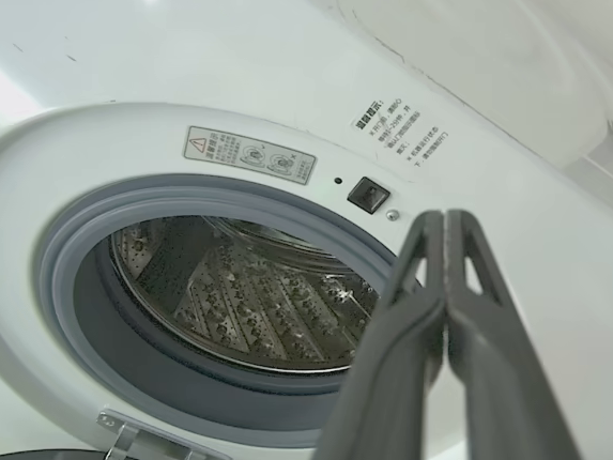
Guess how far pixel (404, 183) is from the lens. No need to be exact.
32 cm
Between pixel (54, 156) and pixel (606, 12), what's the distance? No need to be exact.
77 cm
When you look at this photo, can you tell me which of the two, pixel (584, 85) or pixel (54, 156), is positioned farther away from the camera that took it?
pixel (584, 85)
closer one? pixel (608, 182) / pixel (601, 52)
pixel (608, 182)
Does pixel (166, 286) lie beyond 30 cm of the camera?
yes
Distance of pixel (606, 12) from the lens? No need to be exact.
73 cm
